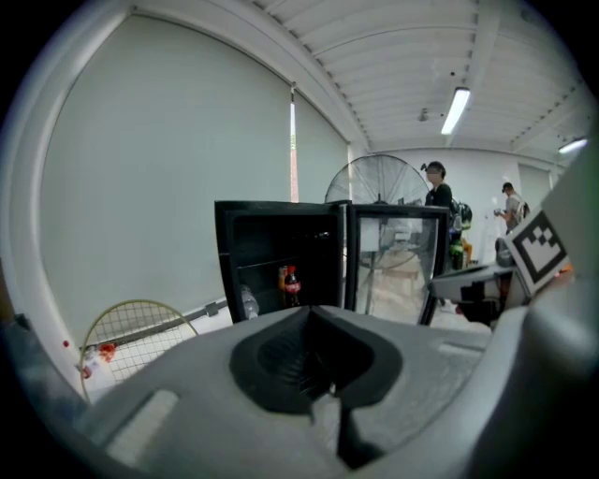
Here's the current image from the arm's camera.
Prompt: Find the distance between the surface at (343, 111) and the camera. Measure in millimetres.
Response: 1829 mm

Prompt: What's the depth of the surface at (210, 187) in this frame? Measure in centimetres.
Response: 74.3 cm

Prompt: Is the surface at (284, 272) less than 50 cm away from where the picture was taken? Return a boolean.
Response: false

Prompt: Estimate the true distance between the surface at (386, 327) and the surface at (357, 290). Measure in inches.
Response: 16.9 in

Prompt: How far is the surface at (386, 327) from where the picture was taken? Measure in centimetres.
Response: 6.5 cm

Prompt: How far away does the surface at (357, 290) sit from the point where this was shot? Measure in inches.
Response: 17.7 in

